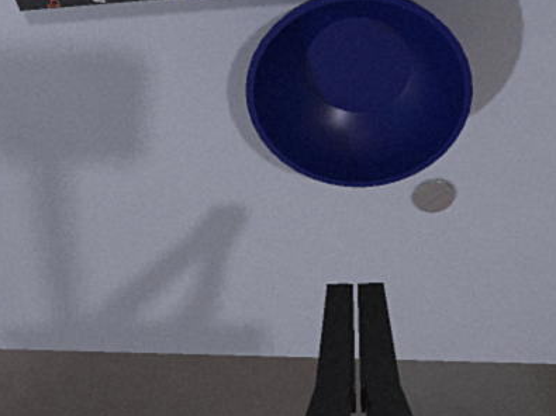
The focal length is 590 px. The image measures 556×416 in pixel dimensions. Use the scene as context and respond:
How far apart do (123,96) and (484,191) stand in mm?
182

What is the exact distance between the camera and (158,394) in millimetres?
1840

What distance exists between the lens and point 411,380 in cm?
169.0

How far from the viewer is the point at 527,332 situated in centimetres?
36.5

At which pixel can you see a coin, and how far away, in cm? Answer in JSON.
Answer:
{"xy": [432, 196], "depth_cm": 29.6}

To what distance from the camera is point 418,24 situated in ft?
0.735

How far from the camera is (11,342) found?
417 millimetres

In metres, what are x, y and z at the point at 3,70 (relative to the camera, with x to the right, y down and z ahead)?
(-0.121, -0.061, 0.275)

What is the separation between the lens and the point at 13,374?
5.991 feet

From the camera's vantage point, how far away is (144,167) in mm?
305

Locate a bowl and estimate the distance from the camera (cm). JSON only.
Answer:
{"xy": [359, 89], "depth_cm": 25.6}

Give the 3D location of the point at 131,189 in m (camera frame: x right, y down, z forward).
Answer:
(-0.075, -0.010, 0.315)

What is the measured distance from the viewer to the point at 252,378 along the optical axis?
5.732 ft

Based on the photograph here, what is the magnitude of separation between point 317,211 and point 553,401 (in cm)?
170.4
